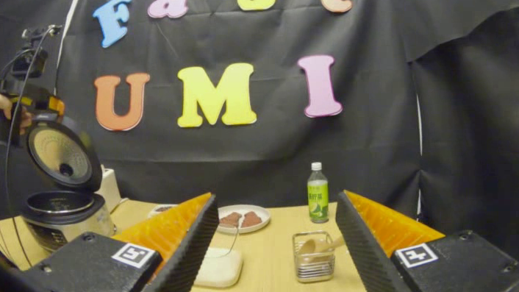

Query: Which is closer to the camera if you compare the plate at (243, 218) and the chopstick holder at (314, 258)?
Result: The chopstick holder
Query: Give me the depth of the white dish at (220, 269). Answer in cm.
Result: About 39.3 cm
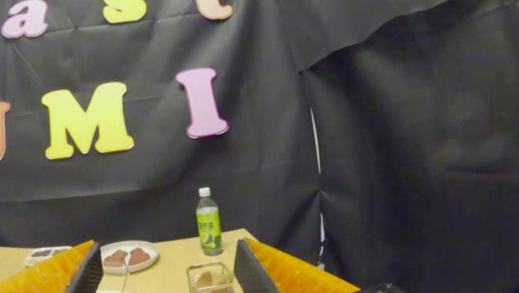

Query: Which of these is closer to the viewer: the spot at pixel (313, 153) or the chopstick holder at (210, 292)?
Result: The chopstick holder at (210, 292)
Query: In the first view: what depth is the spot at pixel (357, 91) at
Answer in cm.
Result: About 95.4 cm
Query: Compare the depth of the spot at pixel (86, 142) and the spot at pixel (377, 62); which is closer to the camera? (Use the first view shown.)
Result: The spot at pixel (86, 142)
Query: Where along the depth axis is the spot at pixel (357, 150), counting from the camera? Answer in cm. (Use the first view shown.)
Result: About 96.7 cm
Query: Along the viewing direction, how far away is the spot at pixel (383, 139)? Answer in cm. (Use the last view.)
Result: About 83.8 cm
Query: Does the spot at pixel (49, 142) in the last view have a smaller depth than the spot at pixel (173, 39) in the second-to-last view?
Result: Yes
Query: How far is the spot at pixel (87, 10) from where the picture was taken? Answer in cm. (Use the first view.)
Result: About 88.0 cm
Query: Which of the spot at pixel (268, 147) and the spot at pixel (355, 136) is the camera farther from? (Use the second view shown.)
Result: The spot at pixel (268, 147)
